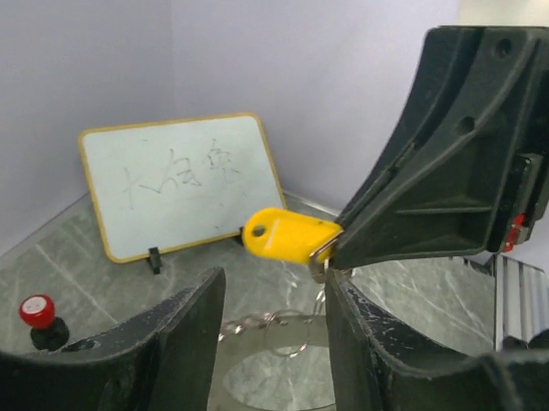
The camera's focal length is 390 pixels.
Dragging both straight at the camera, does the tiny plastic-headed yellow-orange key @ (276, 233) reach it before the red-capped knob @ (37, 312)?
(A) no
(B) yes
B
If the red-capped knob @ (37, 312) and the tiny plastic-headed yellow-orange key @ (276, 233) were lined up directly in front of the lens without changing how far each is from it, which would be at least partly hidden, the red-capped knob @ (37, 312) or the tiny plastic-headed yellow-orange key @ (276, 233)?
(A) the tiny plastic-headed yellow-orange key
(B) the red-capped knob
B
If the red-capped knob @ (37, 312) were pushed toward the right edge of the photo, would it get horizontally farther from the tiny plastic-headed yellow-orange key @ (276, 233)?
(A) no
(B) yes
A
If this photo were mirrored left-to-right, would the red-capped knob @ (37, 312) then appear to the right of the tiny plastic-headed yellow-orange key @ (276, 233)?
(A) no
(B) yes
B
Scanning this photo from top to bottom, which do you reach first, the red-capped knob @ (37, 312) or the tiny plastic-headed yellow-orange key @ (276, 233)?
(A) the tiny plastic-headed yellow-orange key
(B) the red-capped knob
A
Reading the image line by line, starting at the top like a page of text, which of the red-capped knob @ (37, 312) or the tiny plastic-headed yellow-orange key @ (276, 233) comes later?
(A) the red-capped knob
(B) the tiny plastic-headed yellow-orange key
A
